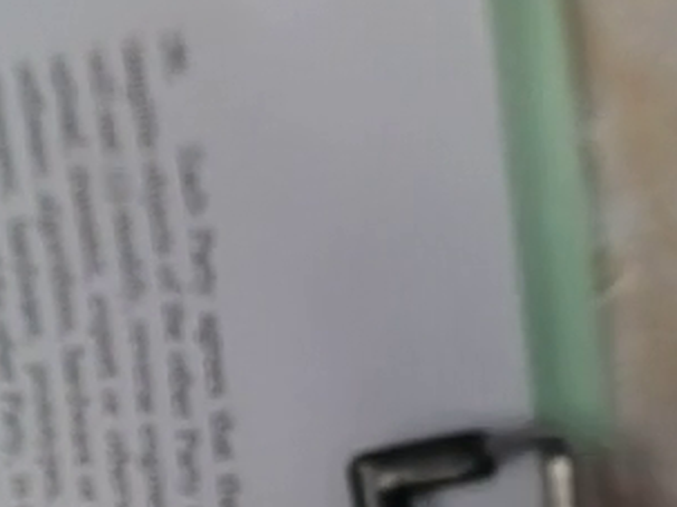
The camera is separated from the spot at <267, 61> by 0.138 metres.
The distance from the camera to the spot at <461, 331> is 0.129 metres.
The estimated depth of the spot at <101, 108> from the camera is 0.142 metres.
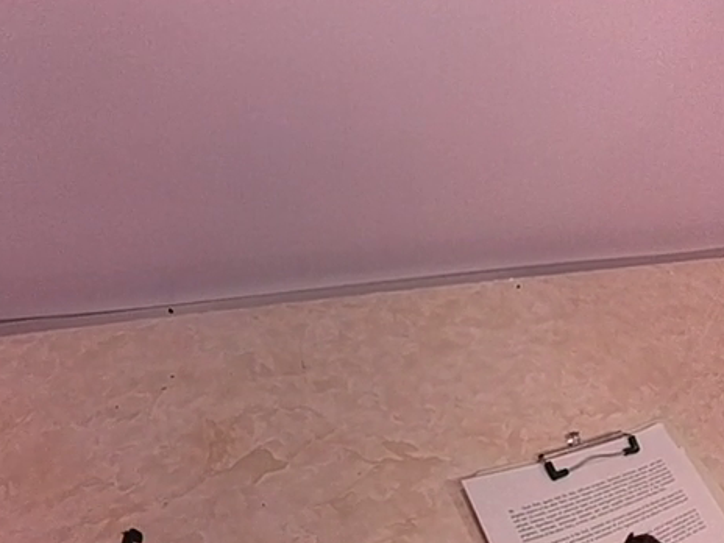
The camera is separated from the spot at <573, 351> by 0.532 metres.
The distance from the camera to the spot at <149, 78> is 0.435 metres.
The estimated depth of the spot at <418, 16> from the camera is 0.469 metres.
